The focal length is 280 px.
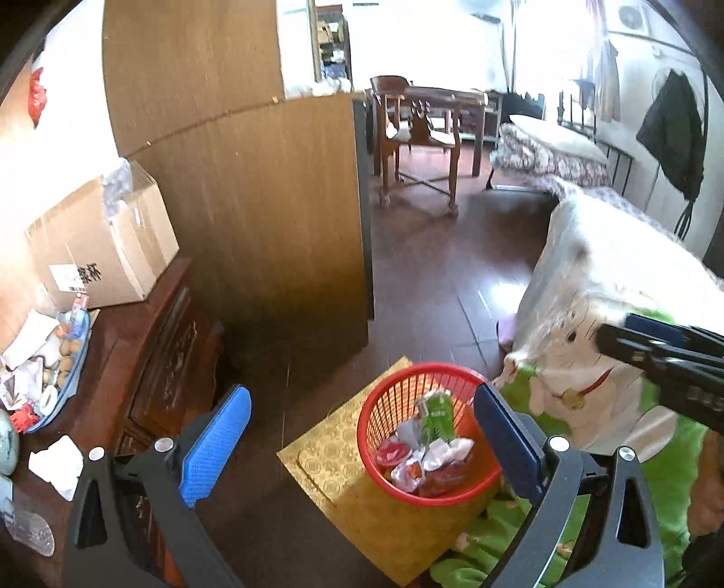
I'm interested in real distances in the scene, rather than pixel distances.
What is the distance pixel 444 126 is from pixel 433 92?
1.216 m

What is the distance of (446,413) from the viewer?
39.5 cm

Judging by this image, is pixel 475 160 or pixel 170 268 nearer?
pixel 170 268

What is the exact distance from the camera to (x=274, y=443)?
634 millimetres

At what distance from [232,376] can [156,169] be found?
0.620 meters

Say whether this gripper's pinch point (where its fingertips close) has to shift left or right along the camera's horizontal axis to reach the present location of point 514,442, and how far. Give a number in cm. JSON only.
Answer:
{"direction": "right", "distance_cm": 5.0}

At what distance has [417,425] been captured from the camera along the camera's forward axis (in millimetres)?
400

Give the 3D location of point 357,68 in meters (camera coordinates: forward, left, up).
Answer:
(2.365, 0.068, 2.798)

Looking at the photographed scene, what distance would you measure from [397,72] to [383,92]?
208.3cm

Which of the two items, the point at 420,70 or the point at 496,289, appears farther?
the point at 420,70

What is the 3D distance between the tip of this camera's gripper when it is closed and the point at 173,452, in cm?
9.1

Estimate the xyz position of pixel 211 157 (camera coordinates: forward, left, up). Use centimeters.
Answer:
(43.3, 30.1, 29.5)

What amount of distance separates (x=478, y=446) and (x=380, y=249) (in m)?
1.000

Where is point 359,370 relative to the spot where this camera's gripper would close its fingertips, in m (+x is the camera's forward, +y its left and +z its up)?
(0.664, 0.010, -0.150)

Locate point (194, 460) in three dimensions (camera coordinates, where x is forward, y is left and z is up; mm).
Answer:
(60, 49, -44)

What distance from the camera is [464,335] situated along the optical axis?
86.0cm

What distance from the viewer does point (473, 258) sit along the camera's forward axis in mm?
1167

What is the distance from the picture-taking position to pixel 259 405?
0.715 metres

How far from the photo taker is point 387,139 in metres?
1.291

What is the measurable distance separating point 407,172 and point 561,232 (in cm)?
183.5

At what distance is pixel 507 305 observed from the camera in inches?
37.45

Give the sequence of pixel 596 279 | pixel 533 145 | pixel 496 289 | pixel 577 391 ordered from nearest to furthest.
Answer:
1. pixel 577 391
2. pixel 596 279
3. pixel 496 289
4. pixel 533 145

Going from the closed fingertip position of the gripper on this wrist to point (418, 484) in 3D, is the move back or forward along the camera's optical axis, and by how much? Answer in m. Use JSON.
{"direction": "forward", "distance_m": 0.195}

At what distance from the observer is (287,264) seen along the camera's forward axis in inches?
24.92

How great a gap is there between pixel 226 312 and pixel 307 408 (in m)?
0.345

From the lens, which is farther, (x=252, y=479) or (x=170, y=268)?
(x=252, y=479)

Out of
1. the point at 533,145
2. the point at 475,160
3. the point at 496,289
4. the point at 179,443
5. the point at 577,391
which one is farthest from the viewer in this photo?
the point at 475,160
